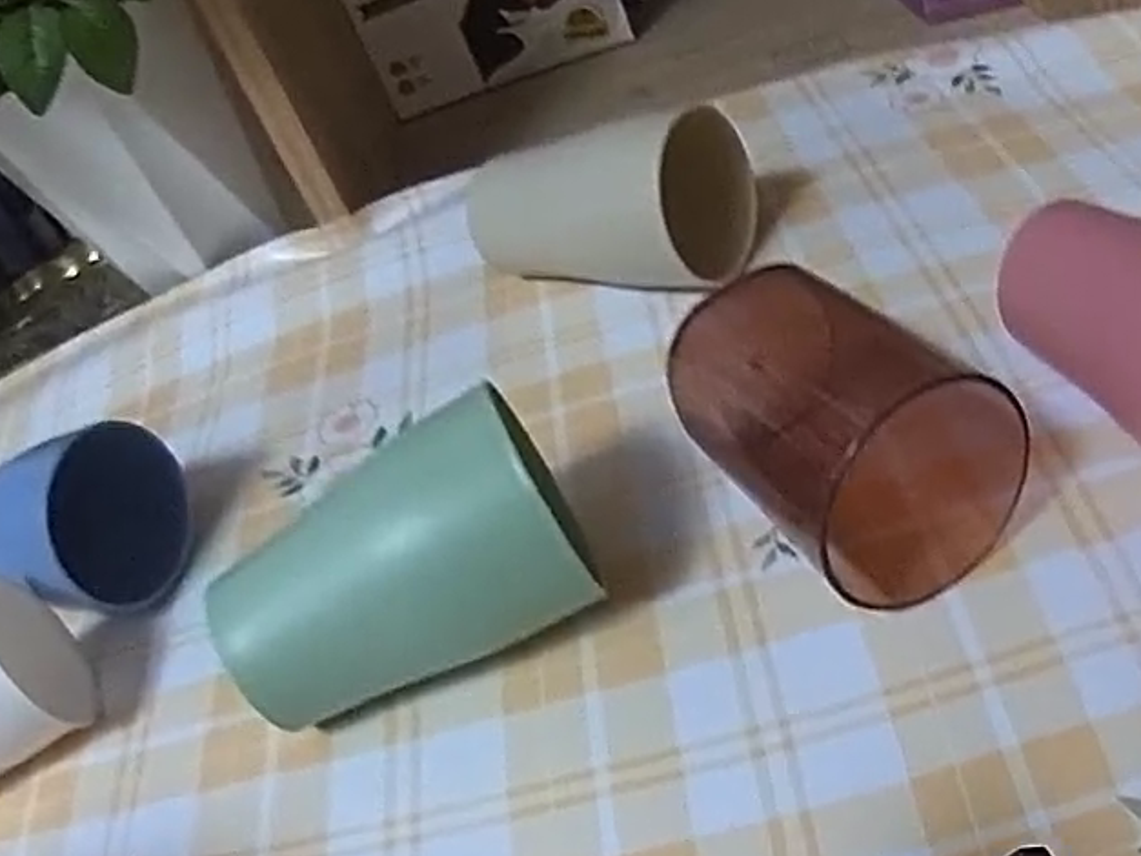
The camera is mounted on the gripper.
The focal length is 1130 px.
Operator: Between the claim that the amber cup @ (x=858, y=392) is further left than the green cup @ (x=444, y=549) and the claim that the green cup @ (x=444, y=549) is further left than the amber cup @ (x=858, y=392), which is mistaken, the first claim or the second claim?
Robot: The first claim
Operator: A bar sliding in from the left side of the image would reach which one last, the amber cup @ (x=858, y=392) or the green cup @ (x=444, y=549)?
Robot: The amber cup
